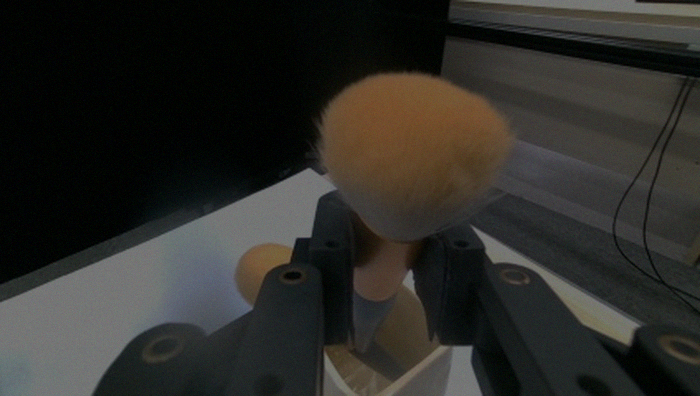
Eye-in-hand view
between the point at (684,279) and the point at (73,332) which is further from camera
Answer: the point at (684,279)
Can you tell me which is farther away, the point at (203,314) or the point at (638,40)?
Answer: the point at (638,40)
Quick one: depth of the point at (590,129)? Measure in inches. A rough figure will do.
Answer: 47in
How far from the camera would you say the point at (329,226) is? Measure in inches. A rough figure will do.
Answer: 3in
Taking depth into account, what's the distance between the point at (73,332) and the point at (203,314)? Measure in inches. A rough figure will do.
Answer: 5in
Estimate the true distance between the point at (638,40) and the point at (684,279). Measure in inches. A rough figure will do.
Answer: 31in
